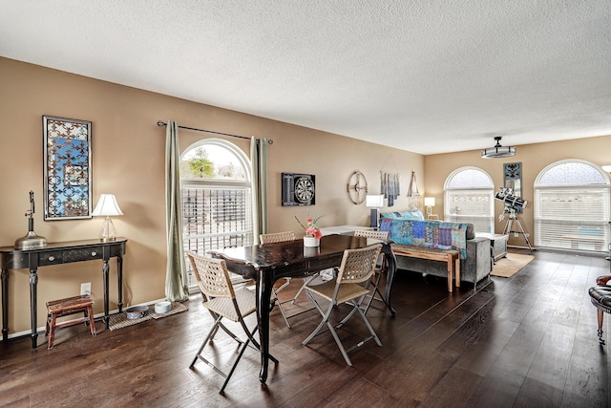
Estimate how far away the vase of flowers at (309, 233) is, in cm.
310.0
